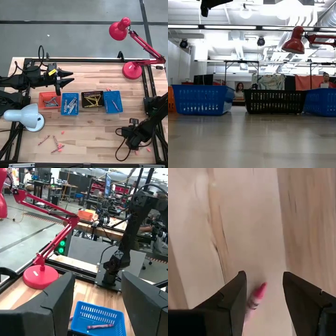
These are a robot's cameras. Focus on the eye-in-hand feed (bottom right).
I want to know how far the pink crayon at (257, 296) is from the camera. 12.3 centimeters
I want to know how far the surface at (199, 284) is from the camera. 12.5 centimeters
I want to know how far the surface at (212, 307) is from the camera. 5.8 centimeters
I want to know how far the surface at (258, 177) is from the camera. 10.4 centimeters
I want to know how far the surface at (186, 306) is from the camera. 13.0 centimeters
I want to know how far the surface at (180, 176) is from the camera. 10.5 centimeters
